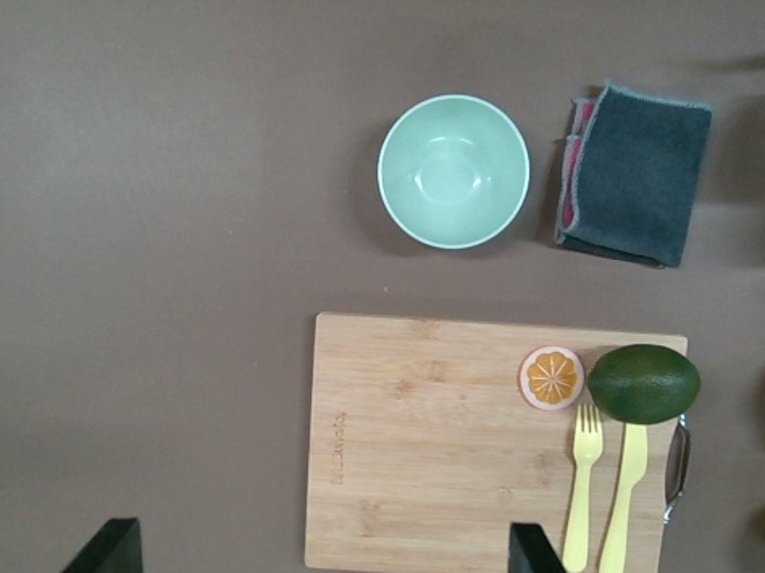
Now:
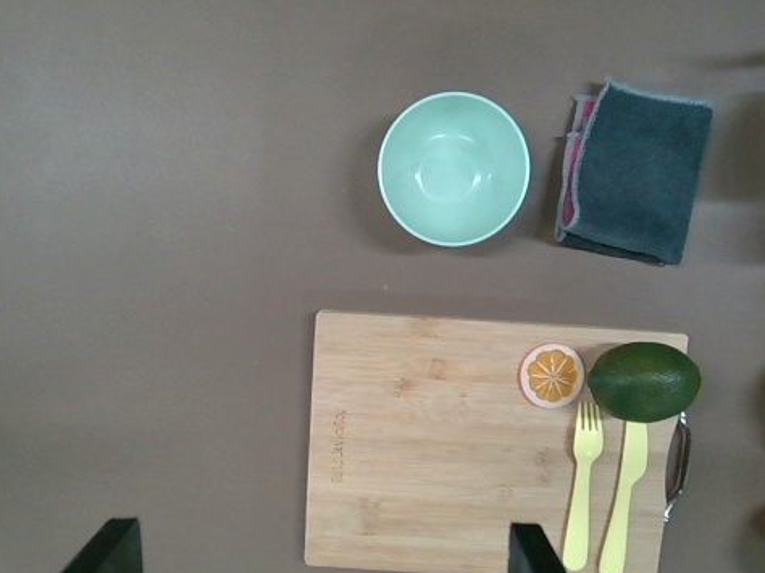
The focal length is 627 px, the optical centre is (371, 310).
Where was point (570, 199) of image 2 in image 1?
[570, 202]
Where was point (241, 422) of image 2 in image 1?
[241, 424]
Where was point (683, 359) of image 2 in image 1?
[682, 361]
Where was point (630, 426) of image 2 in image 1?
[629, 429]
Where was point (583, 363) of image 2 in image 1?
[583, 366]
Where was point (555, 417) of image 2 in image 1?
[555, 419]
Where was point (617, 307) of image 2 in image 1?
[616, 309]
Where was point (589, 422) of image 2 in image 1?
[589, 424]
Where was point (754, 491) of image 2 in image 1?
[754, 493]
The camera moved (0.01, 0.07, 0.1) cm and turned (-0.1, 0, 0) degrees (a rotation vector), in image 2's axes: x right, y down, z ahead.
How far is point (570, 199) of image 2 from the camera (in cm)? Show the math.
Same point in image 1: (570, 202)
Lens distortion: small
Without the rotation = (570, 202) rotated by (0.1, 0, 0) degrees = (570, 201)
Disparity in y = 201 - 199 = 2 px, too small to triangulate
Estimated depth ~ 51.9 cm
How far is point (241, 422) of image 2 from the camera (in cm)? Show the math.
Same point in image 1: (241, 424)
Lens distortion: small
Without the rotation = (241, 424) rotated by (0.1, 0, 0) degrees = (241, 423)
Disparity in y = 423 - 422 = 1 px, too small to triangulate
Estimated depth ~ 57.5 cm
